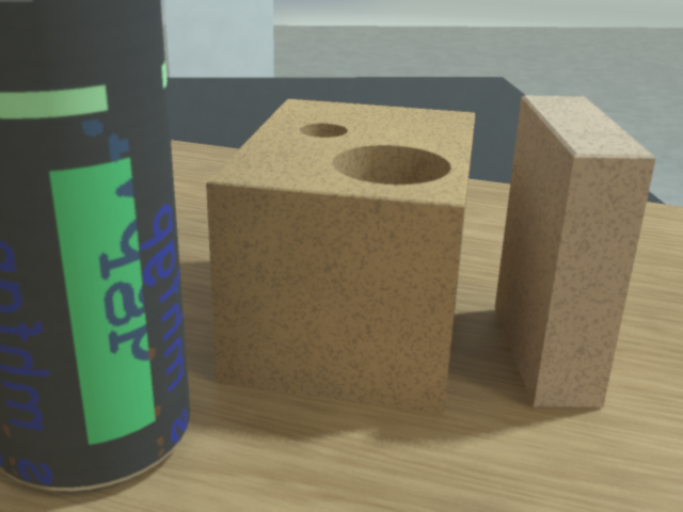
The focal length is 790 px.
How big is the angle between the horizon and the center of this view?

26°

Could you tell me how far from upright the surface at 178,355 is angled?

0°

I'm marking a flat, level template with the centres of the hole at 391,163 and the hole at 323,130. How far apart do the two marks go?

3.8 cm

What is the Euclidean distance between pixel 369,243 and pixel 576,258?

5.7 cm

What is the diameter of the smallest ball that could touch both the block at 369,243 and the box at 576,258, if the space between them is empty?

1.4 cm

